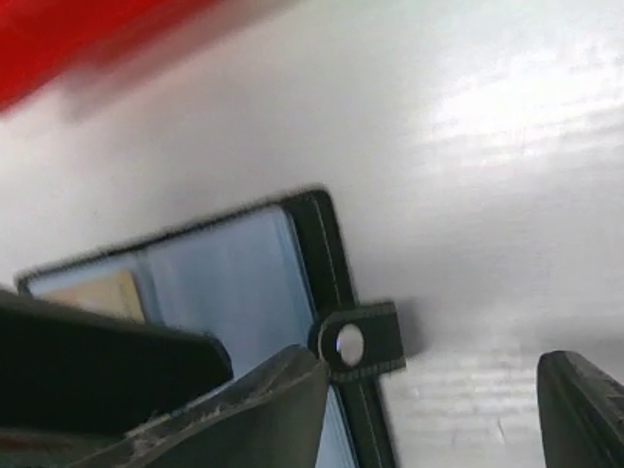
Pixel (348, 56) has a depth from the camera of 21cm.
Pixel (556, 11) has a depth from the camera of 18cm.
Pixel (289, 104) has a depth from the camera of 23cm.
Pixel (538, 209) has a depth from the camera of 18cm.
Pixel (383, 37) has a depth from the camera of 21cm.
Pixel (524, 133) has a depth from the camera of 18cm.
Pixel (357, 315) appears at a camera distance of 20cm.
